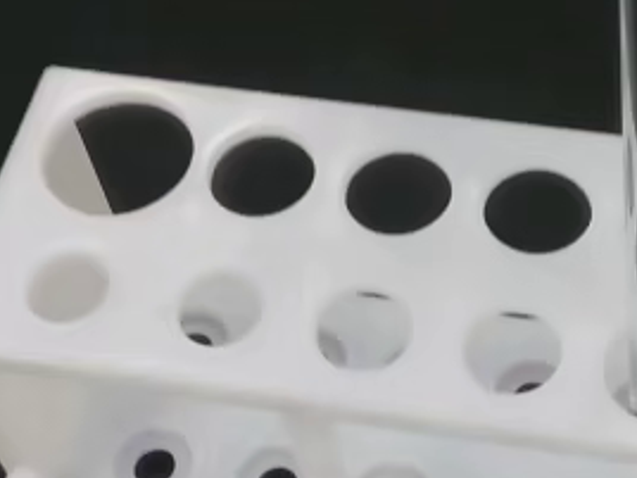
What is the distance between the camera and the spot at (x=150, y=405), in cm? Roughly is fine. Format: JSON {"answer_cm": 37}
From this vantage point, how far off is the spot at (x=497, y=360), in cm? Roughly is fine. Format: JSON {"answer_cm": 36}
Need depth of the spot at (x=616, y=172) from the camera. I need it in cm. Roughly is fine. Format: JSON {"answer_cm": 29}
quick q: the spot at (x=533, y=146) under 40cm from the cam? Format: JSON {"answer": true}
